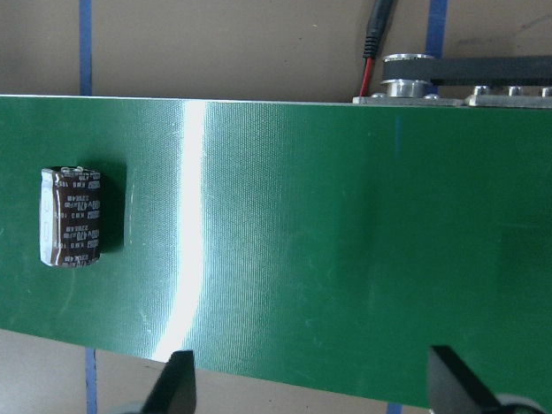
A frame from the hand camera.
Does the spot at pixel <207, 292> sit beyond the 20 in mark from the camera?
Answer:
No
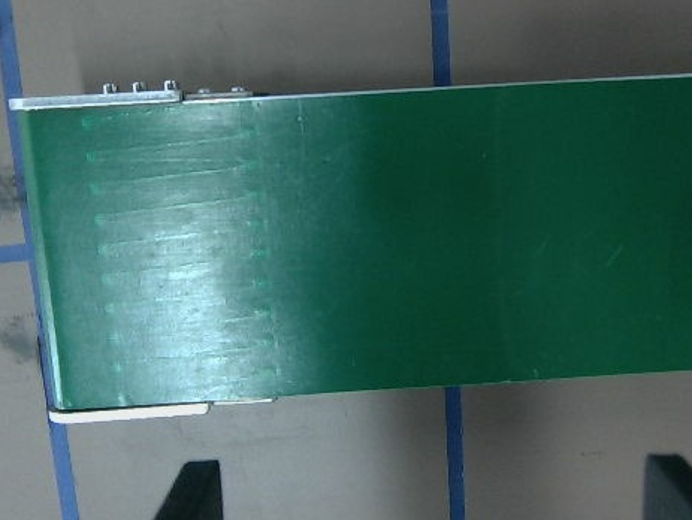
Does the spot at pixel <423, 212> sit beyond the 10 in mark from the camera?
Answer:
Yes
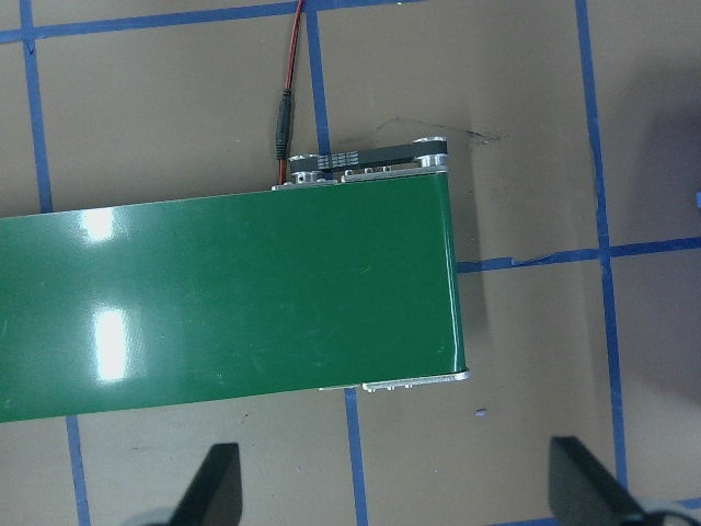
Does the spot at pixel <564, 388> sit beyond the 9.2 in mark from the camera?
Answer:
Yes
